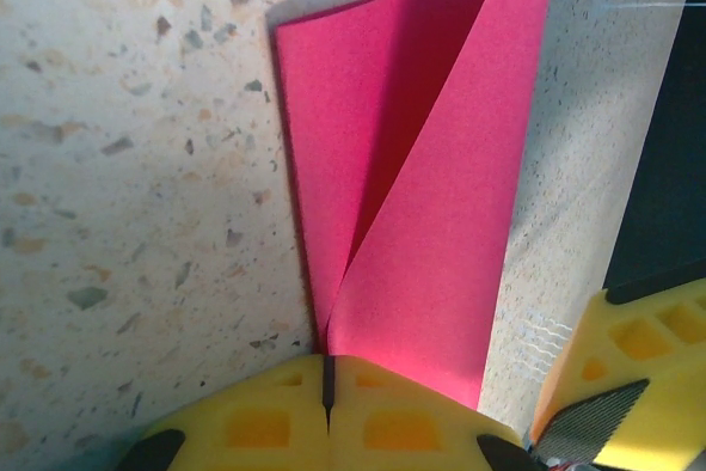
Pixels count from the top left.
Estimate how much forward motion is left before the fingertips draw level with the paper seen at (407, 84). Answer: The along-axis distance from the fingertips to the paper seen at (407, 84) works out to 0.7 in.
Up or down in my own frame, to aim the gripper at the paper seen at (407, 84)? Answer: For pointing at the paper seen at (407, 84), the required vertical shift in the gripper's own frame is up.
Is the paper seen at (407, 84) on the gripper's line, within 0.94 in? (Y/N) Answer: N.
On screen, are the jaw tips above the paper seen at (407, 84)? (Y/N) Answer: N.
